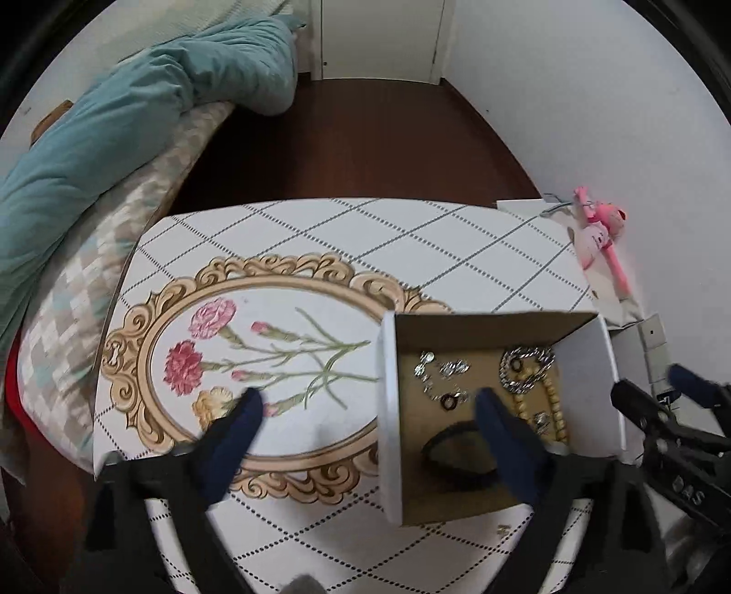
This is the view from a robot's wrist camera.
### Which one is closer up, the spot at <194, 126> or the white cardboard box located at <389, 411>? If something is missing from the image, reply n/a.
white cardboard box located at <389, 411>

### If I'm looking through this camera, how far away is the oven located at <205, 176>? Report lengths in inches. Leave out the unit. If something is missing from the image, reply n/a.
n/a

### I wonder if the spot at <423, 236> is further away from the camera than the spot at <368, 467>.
yep

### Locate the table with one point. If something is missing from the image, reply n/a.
<320, 229>

